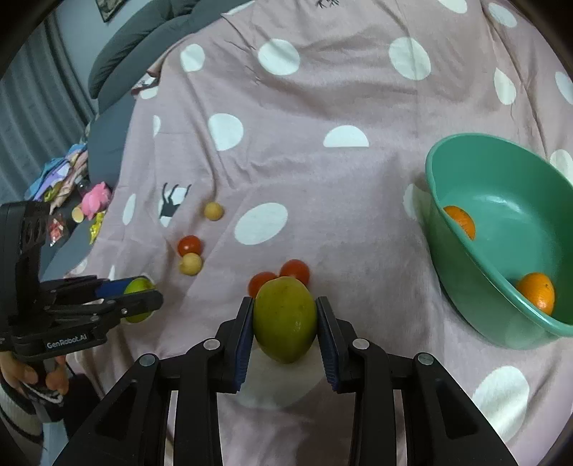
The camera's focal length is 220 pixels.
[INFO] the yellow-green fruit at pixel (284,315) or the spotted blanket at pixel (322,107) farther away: the spotted blanket
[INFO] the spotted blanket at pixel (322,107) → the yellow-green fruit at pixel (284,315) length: 12.4 in
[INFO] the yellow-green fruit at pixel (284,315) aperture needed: 1.2 in
